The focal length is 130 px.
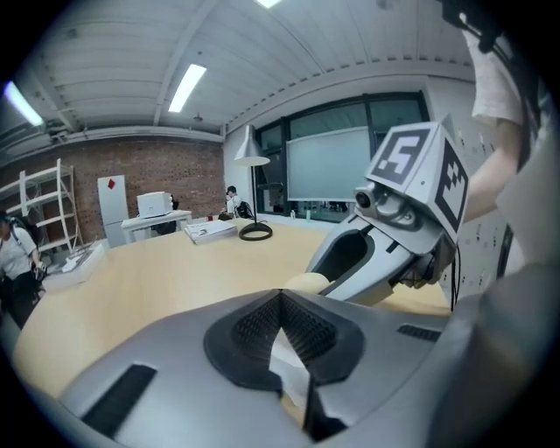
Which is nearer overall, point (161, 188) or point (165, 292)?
point (165, 292)

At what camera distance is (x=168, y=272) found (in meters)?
0.272

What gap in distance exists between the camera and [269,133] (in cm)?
289.9

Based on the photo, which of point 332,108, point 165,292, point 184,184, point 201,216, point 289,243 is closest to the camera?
point 165,292

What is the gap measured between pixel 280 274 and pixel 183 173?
381.3 centimetres

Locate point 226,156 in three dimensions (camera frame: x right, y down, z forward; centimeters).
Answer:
(-157.6, -204.1, 353.8)

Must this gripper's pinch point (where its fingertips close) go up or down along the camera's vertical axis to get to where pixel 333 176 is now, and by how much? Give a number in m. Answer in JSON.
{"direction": "up", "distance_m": 0.934}

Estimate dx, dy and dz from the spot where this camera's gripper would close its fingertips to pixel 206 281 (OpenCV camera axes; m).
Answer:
(-0.169, 0.073, 0.148)

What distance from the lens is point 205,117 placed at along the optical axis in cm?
244.6

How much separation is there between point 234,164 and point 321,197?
2529mm

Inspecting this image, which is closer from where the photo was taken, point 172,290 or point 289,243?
point 172,290

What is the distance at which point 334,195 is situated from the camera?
232.1 centimetres

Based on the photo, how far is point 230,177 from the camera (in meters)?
3.612

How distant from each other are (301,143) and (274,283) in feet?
9.251

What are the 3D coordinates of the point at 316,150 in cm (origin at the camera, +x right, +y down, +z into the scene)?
(71.3, -140.9, 229.0)

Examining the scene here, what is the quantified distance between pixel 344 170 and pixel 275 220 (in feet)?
5.518

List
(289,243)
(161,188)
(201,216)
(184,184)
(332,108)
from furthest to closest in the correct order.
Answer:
1. (201,216)
2. (184,184)
3. (161,188)
4. (332,108)
5. (289,243)

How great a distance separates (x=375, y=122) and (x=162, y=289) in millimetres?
2960

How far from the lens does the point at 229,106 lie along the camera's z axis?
2.206m

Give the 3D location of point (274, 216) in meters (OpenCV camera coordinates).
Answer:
(-0.115, -0.190, 3.183)

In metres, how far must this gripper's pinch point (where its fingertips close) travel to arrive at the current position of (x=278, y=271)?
0.204

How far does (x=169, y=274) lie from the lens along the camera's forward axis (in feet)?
0.872

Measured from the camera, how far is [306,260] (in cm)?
35.3

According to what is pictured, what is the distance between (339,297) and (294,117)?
3.298 metres

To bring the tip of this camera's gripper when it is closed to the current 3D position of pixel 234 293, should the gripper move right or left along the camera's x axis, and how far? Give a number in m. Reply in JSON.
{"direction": "left", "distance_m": 0.094}

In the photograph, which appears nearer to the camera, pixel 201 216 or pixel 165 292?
pixel 165 292

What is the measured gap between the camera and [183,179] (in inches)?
113.04
